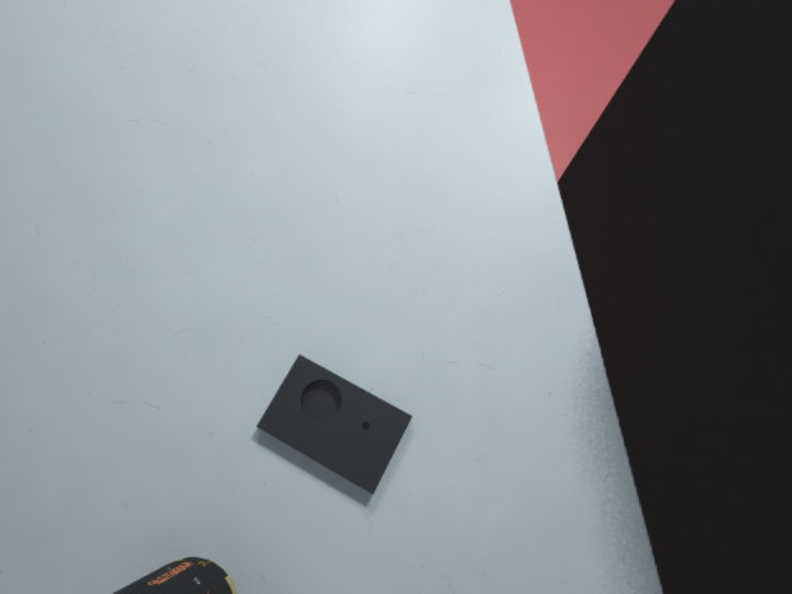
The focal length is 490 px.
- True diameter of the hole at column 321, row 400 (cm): 3
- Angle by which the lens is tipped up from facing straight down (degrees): 17
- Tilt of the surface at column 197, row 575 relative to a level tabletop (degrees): 90
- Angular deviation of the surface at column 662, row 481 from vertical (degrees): 0
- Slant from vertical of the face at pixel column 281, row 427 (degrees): 90
